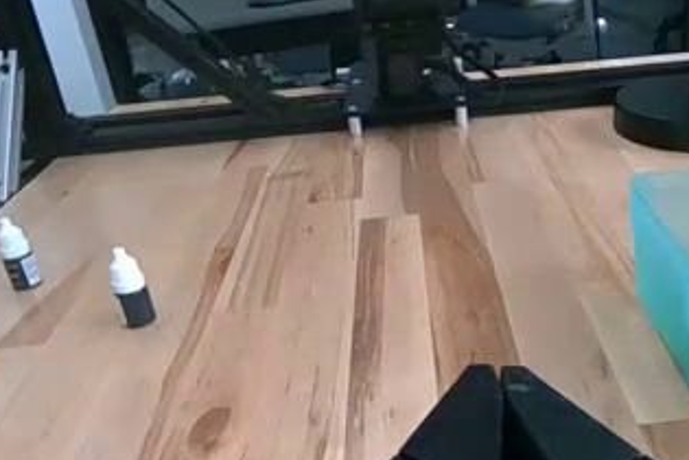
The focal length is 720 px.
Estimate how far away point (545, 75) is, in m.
0.78
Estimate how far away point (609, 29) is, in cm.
381.7
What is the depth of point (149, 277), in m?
0.48
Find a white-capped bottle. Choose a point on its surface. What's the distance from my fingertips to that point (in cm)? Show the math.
Where the fingertips would meet: pixel (504, 393), depth: about 10.9 cm
White-capped bottle: pixel (14, 246), depth: about 46.6 cm
Forward = object depth - fingertip depth = 46.6 - 10.9 = 35.7 cm
Right of the fingertips: about -28.8 cm
Down from the fingertips: about -3.5 cm
Total distance = sqrt(forward^2 + right^2 + down^2) = sqrt(35.7^2 + (-28.8)^2 + (-3.5)^2) = 46.0 cm
